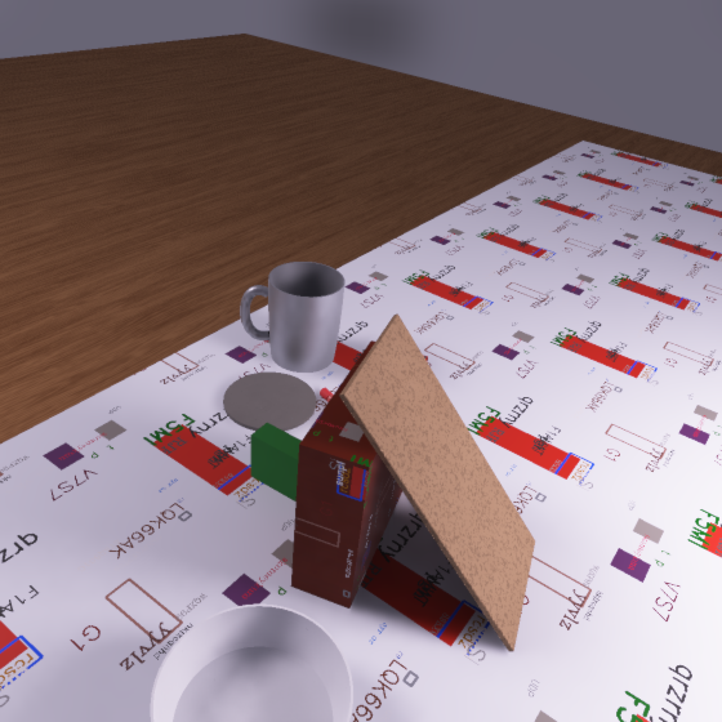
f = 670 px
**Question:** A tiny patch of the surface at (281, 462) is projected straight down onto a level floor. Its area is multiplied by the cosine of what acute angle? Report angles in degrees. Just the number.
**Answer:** 90

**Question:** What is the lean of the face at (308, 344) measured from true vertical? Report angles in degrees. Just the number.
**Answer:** 3

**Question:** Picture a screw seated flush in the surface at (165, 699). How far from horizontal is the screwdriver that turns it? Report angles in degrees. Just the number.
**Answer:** 16

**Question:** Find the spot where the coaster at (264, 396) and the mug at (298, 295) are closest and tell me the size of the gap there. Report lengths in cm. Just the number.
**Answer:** 1.1

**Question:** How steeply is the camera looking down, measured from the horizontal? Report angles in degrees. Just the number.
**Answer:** 34

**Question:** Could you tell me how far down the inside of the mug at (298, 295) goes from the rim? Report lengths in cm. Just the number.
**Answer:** 8.8

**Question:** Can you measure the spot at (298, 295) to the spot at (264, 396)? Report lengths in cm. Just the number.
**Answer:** 10.0

